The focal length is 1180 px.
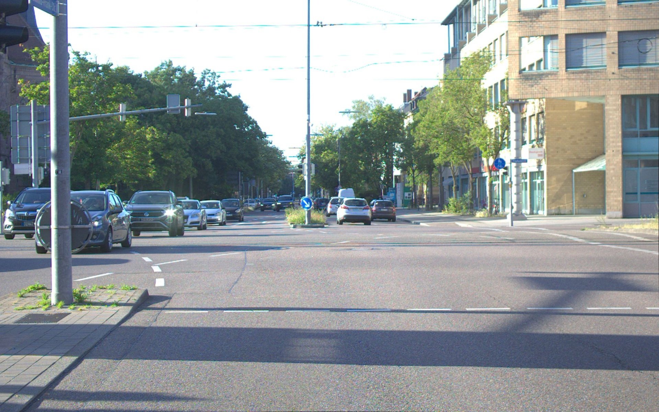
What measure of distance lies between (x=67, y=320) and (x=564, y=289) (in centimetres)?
693

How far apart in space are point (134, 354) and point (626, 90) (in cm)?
5789

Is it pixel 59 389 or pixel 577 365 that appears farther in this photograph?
pixel 577 365

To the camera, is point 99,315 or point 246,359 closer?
point 246,359

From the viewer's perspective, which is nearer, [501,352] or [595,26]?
[501,352]

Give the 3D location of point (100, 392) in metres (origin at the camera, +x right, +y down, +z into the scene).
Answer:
(-1.66, 1.39, 8.61)

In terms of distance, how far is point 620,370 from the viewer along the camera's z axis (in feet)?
31.2

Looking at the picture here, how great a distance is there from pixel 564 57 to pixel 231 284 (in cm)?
5181

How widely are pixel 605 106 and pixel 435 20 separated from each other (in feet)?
153

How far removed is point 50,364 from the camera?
32.2 ft

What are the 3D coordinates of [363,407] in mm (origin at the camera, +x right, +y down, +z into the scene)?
(248, 1387, 8008)

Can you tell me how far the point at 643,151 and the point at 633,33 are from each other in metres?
6.50

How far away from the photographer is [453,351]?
10.6 metres

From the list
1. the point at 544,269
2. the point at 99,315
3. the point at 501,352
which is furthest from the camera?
the point at 544,269

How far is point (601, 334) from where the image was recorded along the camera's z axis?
11.7m

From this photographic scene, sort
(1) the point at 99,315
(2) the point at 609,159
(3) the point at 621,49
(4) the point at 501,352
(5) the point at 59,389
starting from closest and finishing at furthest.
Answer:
(5) the point at 59,389
(4) the point at 501,352
(1) the point at 99,315
(3) the point at 621,49
(2) the point at 609,159

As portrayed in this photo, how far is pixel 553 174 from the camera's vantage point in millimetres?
79610

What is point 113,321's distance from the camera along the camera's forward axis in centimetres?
1269

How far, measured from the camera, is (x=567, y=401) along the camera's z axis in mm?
8217

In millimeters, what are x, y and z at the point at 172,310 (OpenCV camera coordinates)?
(-1841, 1284, 13946)

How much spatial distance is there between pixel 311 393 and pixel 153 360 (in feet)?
6.59

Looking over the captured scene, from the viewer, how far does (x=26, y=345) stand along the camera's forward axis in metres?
11.0

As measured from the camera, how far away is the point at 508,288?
53.4ft
